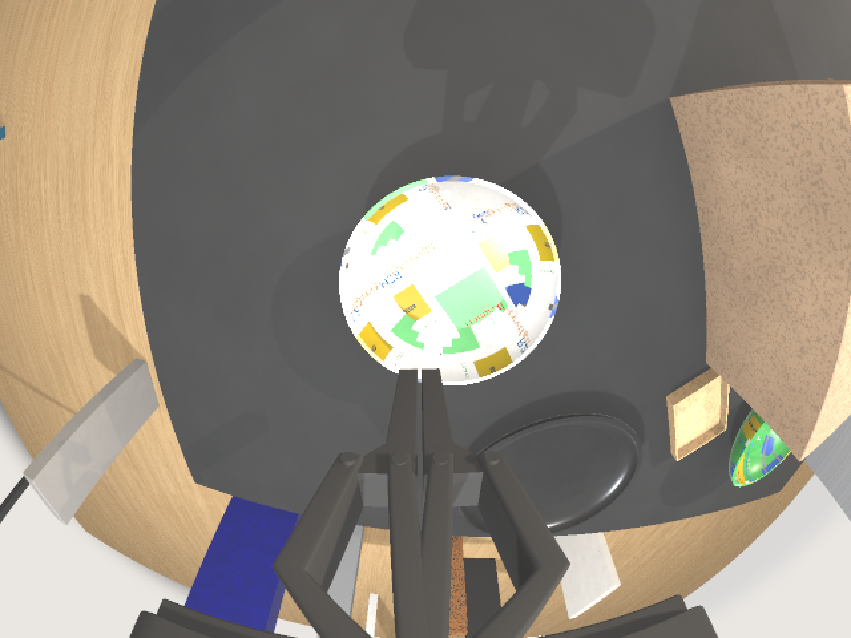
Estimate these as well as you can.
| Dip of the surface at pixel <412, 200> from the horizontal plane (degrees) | 58 |
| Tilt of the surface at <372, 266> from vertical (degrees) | 39 |
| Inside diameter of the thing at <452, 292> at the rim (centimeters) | 11.1 |
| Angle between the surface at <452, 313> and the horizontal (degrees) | 0 |
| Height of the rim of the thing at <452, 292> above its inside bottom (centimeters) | 2.9 |
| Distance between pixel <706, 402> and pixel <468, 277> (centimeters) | 26.5 |
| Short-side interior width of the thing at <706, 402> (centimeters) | 6.2 |
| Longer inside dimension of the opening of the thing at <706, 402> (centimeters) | 8.6 |
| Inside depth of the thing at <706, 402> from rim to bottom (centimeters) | 1.2 |
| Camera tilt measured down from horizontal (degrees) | 65 |
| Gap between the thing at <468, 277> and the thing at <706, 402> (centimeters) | 16.1 |
